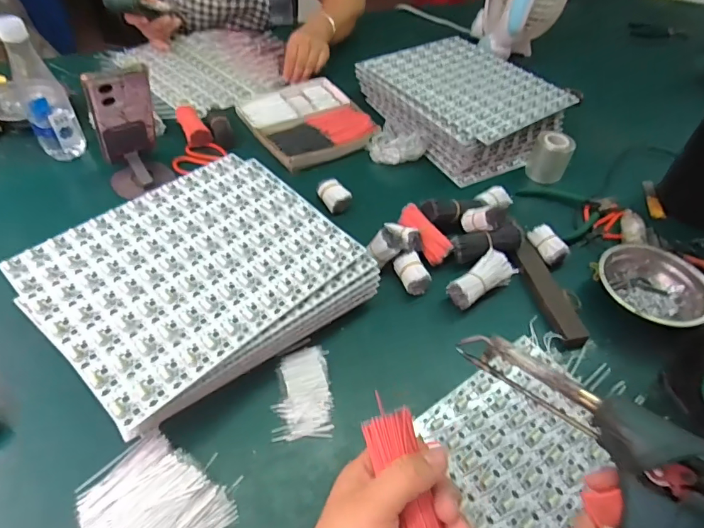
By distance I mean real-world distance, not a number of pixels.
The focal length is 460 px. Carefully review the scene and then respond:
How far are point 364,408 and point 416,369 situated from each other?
0.079 m

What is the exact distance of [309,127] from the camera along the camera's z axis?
2.625 feet

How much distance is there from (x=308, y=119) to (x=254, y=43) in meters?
0.339

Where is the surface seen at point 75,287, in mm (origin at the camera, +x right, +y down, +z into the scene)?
(-273, 23, 450)

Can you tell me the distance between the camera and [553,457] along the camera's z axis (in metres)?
0.437

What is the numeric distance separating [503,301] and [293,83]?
2.000ft

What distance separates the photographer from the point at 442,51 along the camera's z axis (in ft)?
2.962

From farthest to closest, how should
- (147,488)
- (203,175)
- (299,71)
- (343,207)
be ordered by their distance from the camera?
(299,71) > (343,207) > (203,175) > (147,488)

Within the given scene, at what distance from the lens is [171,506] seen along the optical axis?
0.379 meters

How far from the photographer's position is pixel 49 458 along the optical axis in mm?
418

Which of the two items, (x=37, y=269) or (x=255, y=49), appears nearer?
(x=37, y=269)

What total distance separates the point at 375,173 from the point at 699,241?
1.632ft

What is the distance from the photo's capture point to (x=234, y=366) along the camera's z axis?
17.20 inches

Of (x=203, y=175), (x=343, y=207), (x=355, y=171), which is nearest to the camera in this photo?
(x=203, y=175)

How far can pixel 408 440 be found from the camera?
0.276 metres

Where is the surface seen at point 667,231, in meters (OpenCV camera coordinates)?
(0.481, -0.049, 0.695)

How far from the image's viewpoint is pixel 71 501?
15.51 inches

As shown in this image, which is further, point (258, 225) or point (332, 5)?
point (332, 5)

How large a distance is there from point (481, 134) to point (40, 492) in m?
0.689

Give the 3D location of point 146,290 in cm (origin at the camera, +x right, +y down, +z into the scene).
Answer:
(-20.4, 2.6, 45.3)

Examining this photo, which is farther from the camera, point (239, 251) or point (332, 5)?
point (332, 5)

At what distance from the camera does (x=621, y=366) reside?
529mm

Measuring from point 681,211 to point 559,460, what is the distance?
47.1 cm
